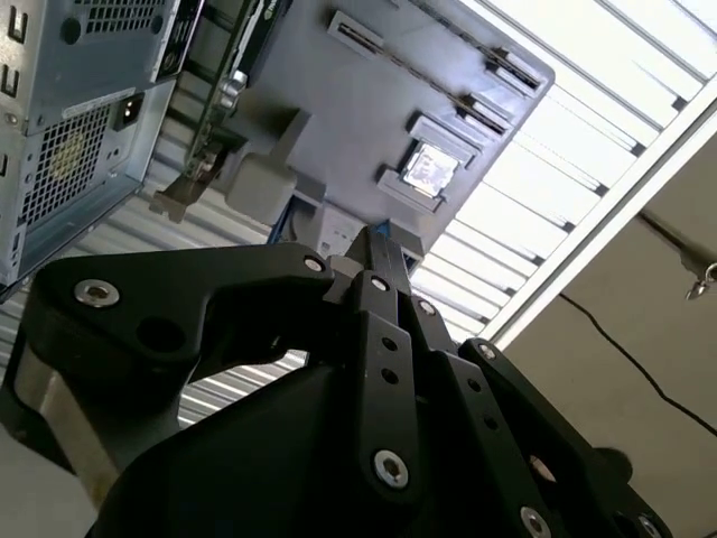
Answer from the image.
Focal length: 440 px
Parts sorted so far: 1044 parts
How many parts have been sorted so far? 1044 parts
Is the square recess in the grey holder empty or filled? It is filled with a shiny, silvery square piece.
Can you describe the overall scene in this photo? A black robot gripper reaches over a pale, ridged work surface. Beyond it are a grey holder with slots and a shiny square piece, a circuit card with a metal bracket, and part of a metal computer case. A tan floor with a dark cable is visible on the right.
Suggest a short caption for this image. Robot gripper above computer parts
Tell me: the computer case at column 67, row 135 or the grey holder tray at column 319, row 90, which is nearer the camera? the computer case
